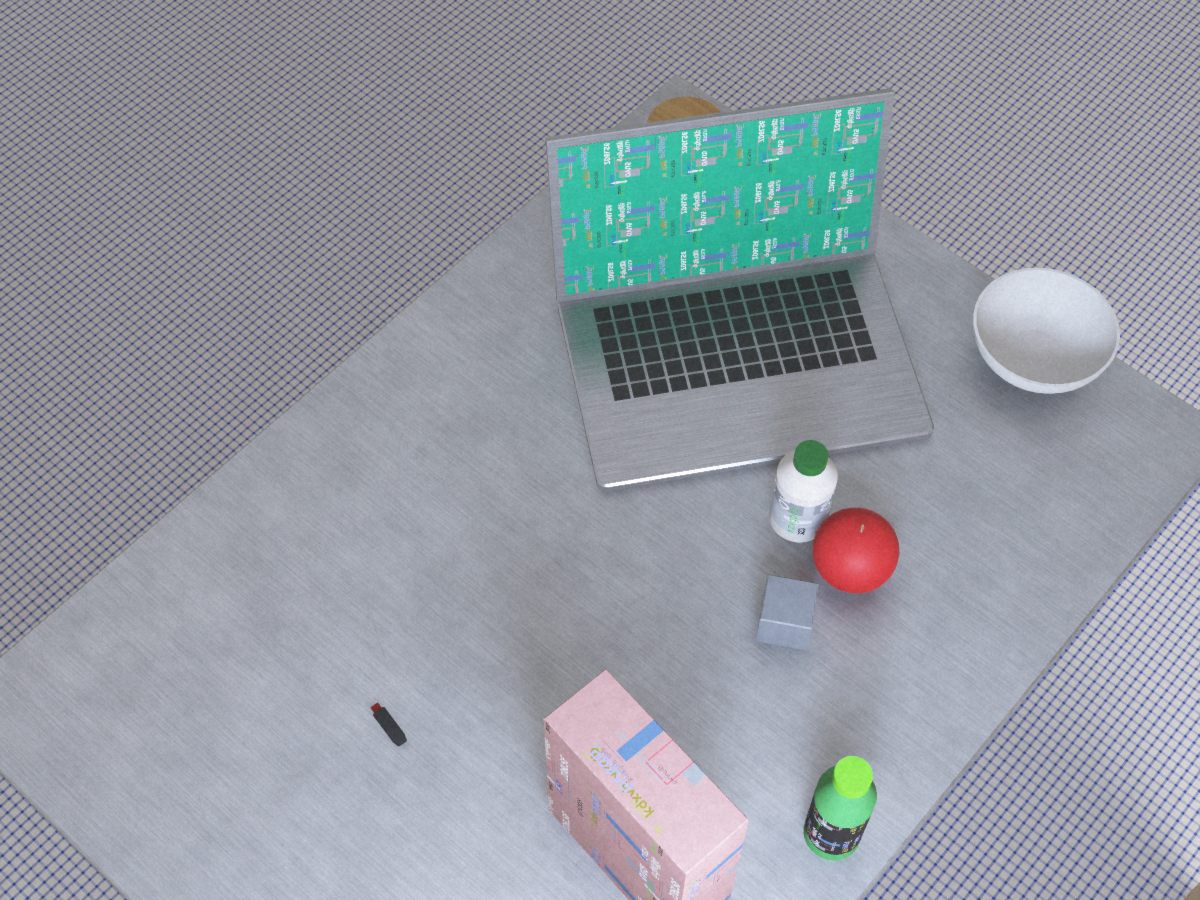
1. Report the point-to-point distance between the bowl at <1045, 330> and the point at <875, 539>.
0.35 m
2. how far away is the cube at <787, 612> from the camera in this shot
1.51 m
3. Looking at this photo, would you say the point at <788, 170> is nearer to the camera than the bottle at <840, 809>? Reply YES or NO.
NO
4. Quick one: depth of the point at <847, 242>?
1.74 m
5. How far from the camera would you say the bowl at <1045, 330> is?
1.72 m
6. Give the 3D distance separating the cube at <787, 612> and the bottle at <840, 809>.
0.21 m
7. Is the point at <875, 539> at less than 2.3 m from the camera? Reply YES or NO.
YES
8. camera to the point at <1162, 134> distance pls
3.09 m
